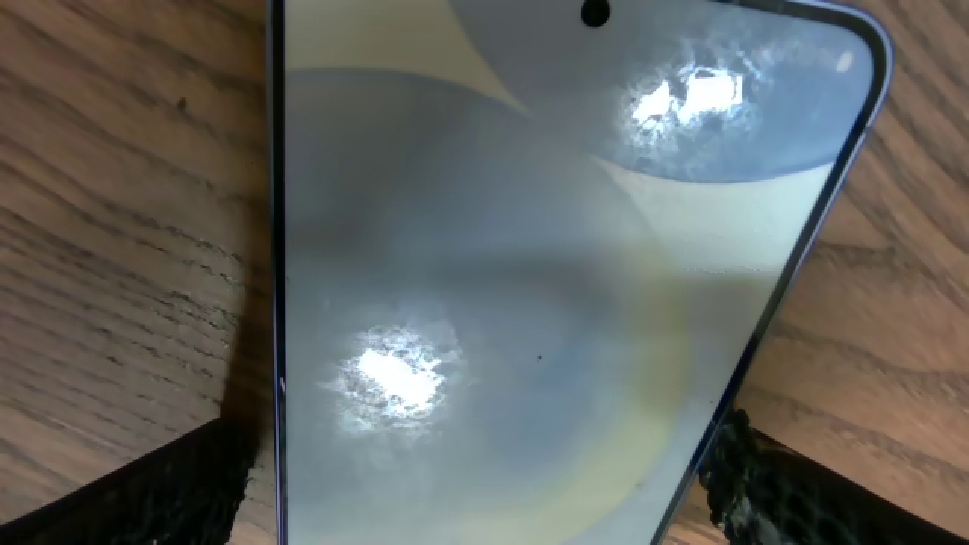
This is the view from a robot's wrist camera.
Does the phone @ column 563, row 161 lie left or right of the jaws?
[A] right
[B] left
[A] right
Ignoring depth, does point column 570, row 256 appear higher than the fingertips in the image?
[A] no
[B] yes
[B] yes
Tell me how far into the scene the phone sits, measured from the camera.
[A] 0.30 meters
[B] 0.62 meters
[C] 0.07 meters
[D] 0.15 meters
[C] 0.07 meters
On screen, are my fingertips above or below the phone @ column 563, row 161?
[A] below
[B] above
[A] below
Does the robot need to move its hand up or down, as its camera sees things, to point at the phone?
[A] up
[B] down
[A] up
